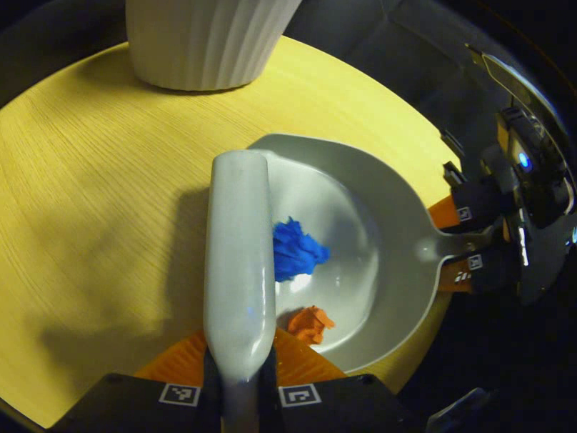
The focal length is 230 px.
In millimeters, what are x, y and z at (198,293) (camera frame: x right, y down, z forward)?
(-66, 67, 154)

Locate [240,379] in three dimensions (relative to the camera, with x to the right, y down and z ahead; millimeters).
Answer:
(-17, 89, 82)

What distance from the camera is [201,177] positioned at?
0.612 feet

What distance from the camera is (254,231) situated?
4.68 inches

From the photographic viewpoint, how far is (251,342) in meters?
0.089

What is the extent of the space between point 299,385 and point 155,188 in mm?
188

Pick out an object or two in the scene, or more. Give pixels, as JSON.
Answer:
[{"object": "blue paper ball", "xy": [298, 249]}, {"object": "orange paper ball", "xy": [309, 323]}]

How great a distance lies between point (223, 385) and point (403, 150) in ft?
1.209

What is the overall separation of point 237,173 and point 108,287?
0.459 ft

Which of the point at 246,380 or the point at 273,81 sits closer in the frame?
the point at 246,380

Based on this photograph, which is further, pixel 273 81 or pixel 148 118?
pixel 273 81

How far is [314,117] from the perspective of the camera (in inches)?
10.48

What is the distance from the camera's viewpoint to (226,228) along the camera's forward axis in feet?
0.384

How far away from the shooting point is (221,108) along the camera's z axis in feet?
0.735

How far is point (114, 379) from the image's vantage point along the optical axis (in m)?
0.047

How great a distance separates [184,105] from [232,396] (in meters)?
0.293

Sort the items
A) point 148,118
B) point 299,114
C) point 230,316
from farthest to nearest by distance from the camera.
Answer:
point 299,114 → point 148,118 → point 230,316

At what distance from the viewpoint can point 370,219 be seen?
0.737 feet
